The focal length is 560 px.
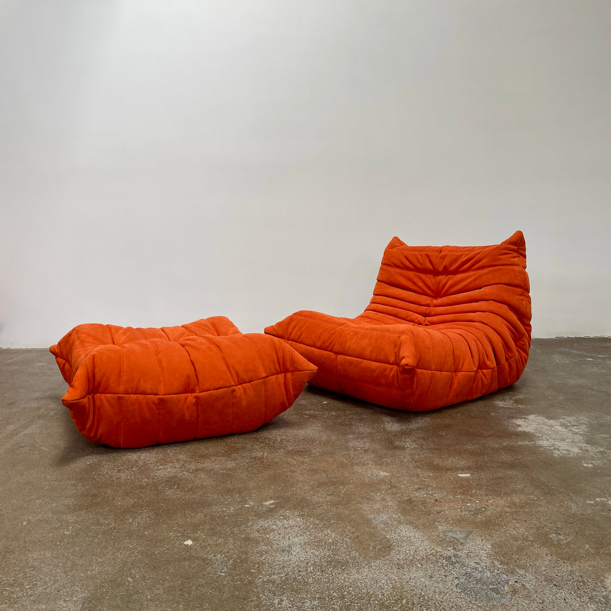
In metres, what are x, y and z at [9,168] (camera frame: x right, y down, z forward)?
(-2.04, -0.94, 3.86)

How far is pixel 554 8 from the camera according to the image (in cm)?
404

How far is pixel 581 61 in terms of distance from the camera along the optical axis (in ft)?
13.3

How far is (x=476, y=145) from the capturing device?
4051 millimetres

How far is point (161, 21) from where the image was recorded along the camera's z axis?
154 inches

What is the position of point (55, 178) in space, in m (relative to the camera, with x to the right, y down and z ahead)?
(-1.73, -0.88, 3.87)

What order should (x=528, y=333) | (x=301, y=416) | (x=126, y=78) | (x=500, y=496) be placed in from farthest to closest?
(x=126, y=78), (x=528, y=333), (x=301, y=416), (x=500, y=496)

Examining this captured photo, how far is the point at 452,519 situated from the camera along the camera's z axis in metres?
1.35

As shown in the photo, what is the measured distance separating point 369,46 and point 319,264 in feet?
5.24

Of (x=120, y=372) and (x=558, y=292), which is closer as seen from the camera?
(x=120, y=372)

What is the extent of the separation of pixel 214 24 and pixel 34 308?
2359mm

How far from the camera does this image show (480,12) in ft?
13.2

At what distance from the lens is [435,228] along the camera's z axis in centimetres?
409

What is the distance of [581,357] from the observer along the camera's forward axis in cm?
334

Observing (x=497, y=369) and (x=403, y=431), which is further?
(x=497, y=369)

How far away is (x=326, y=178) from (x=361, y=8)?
124cm

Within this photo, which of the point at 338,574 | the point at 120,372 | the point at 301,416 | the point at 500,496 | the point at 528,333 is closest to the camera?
the point at 338,574

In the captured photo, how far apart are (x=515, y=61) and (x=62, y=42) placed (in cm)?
317

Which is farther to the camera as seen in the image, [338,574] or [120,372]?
[120,372]

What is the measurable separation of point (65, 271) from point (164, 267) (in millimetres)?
677

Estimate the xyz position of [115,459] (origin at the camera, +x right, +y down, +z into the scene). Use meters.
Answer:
(-0.59, 0.48, 1.73)

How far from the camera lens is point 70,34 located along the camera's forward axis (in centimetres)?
383

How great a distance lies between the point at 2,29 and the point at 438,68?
3025 mm
